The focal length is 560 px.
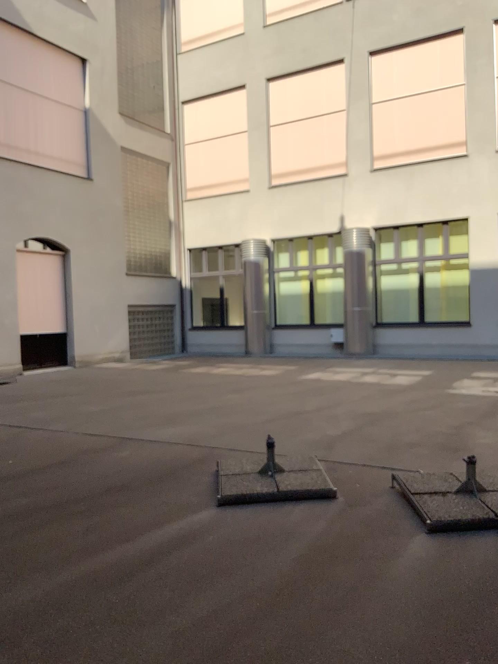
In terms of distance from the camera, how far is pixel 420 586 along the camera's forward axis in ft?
9.18

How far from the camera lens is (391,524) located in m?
3.56

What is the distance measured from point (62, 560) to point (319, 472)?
205 centimetres

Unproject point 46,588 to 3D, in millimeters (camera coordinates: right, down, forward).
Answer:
(-1067, 1358, 2939)

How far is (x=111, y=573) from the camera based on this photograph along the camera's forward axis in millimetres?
3068

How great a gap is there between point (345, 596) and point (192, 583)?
31.1 inches

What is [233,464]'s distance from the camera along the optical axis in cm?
488

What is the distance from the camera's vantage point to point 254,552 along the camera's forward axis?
324cm

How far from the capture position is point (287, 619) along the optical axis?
256cm

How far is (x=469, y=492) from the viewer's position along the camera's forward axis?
3.71 m

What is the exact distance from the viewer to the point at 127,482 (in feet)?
14.9

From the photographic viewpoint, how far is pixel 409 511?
3727 mm

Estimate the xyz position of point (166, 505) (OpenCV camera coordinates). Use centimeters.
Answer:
(-61, 127, 405)

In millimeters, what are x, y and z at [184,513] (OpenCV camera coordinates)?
(-458, 1276, 3893)
